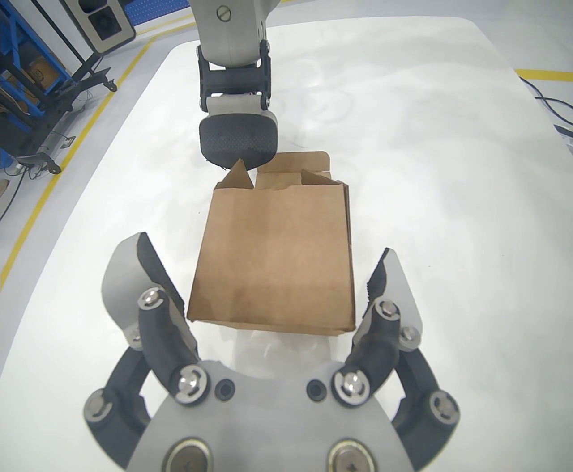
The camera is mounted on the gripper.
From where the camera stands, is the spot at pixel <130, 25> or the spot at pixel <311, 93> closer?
spot at pixel <130, 25>

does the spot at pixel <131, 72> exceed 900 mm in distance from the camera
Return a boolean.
true

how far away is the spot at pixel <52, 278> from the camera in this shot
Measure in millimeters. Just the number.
232

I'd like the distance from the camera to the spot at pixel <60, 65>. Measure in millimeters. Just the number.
1930

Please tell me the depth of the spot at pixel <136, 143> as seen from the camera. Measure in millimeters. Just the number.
312

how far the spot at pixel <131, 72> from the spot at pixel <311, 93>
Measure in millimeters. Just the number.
2631

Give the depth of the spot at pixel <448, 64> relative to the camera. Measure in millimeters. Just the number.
279

